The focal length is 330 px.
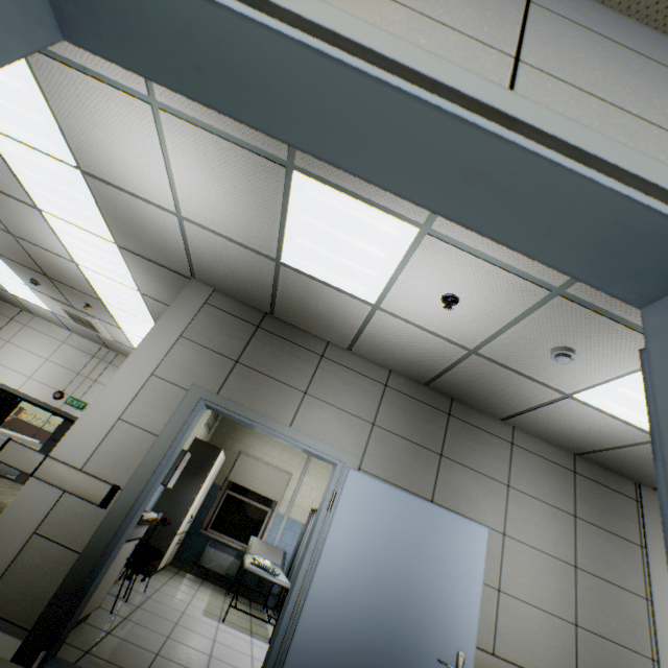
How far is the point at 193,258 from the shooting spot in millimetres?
3576

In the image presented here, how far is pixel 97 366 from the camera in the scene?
798cm

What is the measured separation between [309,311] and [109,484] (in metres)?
2.36

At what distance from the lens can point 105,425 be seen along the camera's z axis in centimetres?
304

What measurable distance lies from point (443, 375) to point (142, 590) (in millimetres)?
5002

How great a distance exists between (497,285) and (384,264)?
33.0 inches

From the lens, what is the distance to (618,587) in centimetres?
343

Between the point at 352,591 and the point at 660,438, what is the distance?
2960mm

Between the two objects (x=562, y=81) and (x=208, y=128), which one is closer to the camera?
(x=562, y=81)

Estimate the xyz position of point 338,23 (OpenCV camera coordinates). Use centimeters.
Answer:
(1, -57, 61)

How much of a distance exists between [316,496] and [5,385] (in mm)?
7320

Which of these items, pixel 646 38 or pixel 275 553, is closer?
pixel 646 38

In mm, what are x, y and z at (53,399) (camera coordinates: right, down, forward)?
(-6260, 1457, 7461)

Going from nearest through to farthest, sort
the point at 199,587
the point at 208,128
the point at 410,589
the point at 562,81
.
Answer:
1. the point at 562,81
2. the point at 208,128
3. the point at 410,589
4. the point at 199,587

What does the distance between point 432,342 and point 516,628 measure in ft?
8.88

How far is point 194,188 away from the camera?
2.73 metres

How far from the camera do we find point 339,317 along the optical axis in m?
3.48

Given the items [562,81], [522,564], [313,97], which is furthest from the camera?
[522,564]

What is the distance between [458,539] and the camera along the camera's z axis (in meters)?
3.10

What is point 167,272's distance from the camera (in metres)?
4.04

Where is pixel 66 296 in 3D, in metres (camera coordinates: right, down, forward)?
(-4.94, -0.68, 6.16)

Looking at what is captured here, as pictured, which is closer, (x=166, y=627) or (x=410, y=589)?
(x=410, y=589)

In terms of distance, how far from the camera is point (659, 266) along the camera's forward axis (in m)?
0.69
